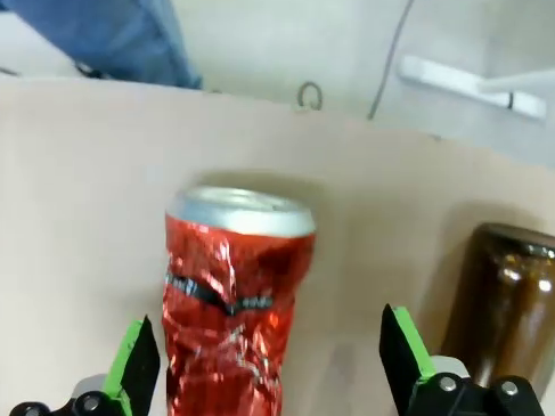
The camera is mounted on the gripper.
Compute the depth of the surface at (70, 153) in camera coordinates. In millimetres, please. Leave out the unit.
153
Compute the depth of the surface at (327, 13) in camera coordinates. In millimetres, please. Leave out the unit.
960
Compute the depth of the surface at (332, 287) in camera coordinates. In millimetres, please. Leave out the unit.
168
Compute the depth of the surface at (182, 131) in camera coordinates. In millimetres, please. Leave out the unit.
155
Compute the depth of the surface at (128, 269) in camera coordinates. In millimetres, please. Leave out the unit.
161
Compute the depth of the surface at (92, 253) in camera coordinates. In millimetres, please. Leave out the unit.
160
